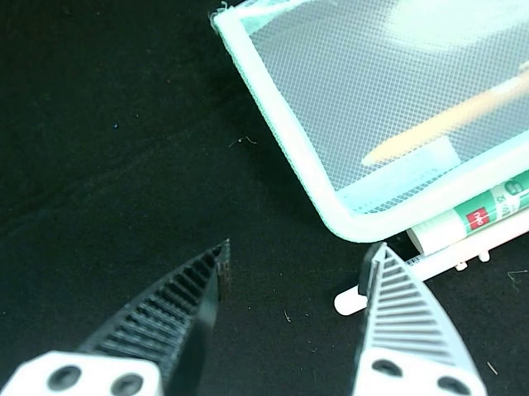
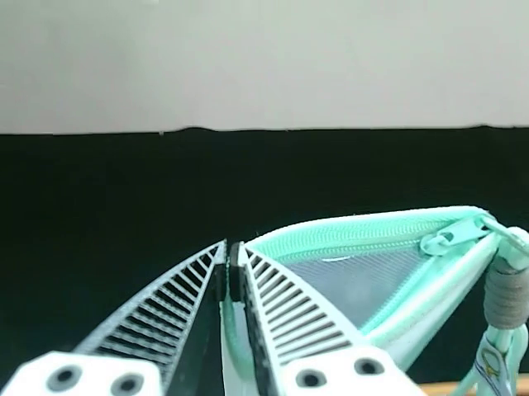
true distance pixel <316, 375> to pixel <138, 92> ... 53.0cm
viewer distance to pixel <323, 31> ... 51.8cm
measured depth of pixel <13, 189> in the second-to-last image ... 20.5cm
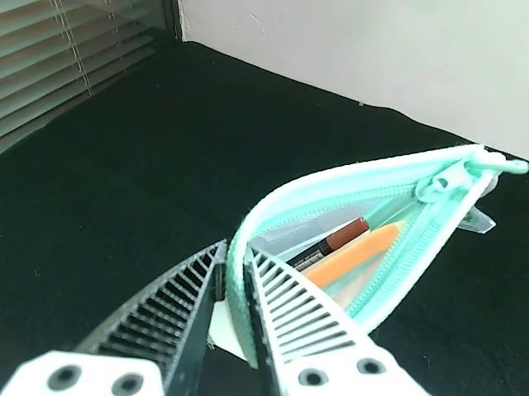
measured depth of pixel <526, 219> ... 42.2cm
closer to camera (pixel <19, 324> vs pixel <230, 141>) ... pixel <19, 324>
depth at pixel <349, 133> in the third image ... 52.8cm
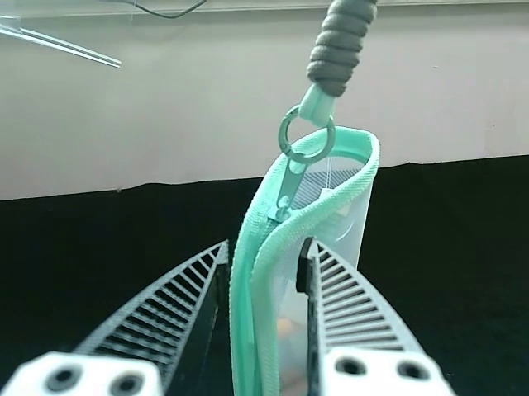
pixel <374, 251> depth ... 42.1cm
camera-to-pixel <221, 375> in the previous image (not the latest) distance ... 30.1cm
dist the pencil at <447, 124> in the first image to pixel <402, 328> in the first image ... 12.7cm
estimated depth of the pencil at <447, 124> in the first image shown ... 18.1cm
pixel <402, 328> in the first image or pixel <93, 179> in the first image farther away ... pixel <93, 179> in the first image
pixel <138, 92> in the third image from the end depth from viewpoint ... 53.8cm
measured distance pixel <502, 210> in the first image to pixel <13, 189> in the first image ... 24.7cm
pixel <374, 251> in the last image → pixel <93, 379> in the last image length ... 38.6cm
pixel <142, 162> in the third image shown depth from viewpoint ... 45.0cm
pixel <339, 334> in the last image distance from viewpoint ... 8.9cm
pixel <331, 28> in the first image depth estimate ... 18.3cm
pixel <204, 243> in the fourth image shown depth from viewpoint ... 43.4cm
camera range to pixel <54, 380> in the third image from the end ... 7.2cm
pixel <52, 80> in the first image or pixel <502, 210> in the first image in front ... pixel <502, 210> in the first image
